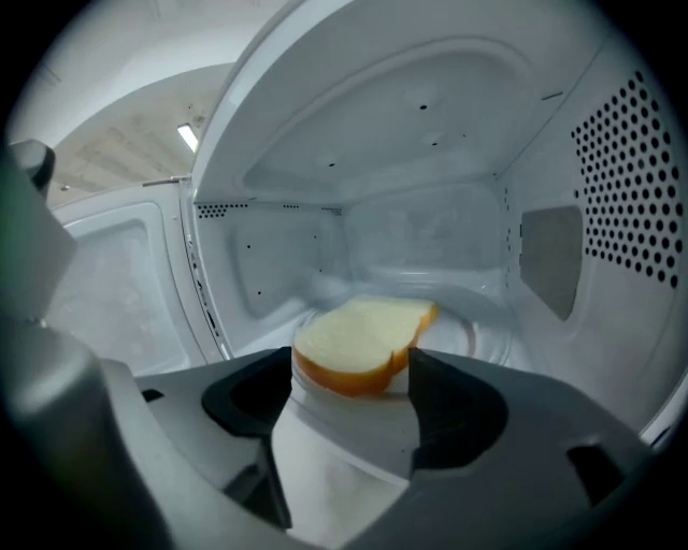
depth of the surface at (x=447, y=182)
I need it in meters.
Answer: 0.206 meters.
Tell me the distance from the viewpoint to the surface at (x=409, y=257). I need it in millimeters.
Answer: 299 millimeters.
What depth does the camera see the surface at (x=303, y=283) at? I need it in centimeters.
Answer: 27.1 centimeters.
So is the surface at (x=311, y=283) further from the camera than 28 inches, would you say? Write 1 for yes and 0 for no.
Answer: 0
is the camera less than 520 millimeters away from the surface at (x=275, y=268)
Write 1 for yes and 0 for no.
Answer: 1
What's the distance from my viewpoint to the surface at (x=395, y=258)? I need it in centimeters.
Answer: 31.7 centimeters.
